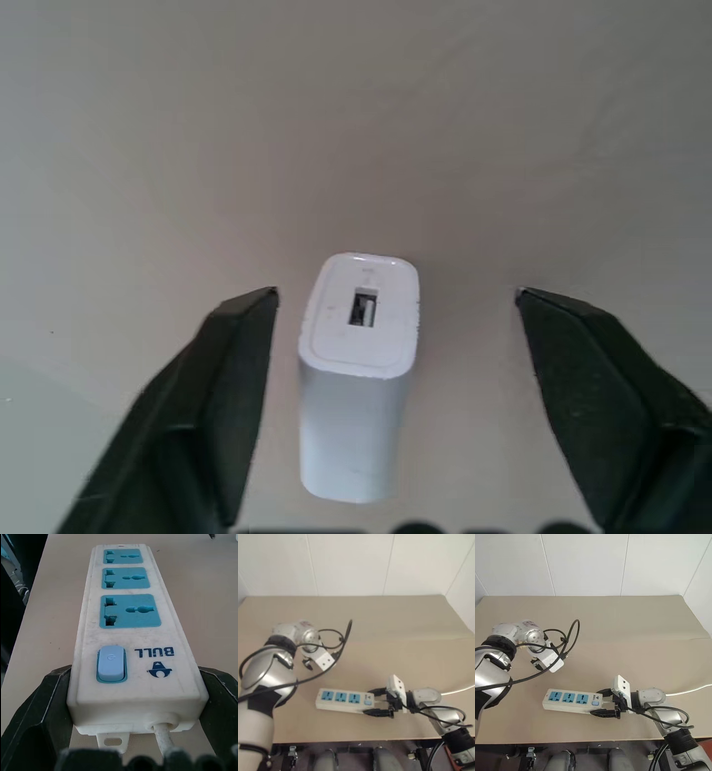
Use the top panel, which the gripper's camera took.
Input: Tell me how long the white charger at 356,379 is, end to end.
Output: roughly 5.9 centimetres
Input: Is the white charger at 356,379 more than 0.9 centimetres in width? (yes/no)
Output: yes
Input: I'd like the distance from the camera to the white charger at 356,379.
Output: roughly 8.5 centimetres
